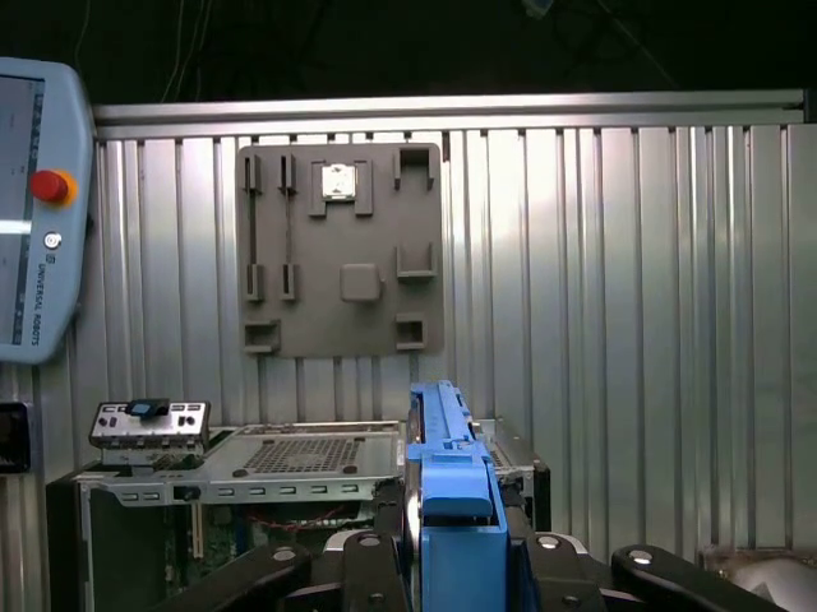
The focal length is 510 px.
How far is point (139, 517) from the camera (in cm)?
45.8
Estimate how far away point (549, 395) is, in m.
0.531
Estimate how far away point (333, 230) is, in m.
0.515
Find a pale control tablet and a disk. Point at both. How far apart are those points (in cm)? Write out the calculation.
Pale control tablet: at (37, 218), depth ≈ 48.5 cm
Disk: at (443, 432), depth ≈ 17.4 cm
Offset in the image plane ≈ 39.5 cm
Depth offset = 48.5 - 17.4 = 31.1 cm
Total distance = √(offset in the image plane² + depth offset²) = √(39.5² + 31.1²) = 50.3 cm
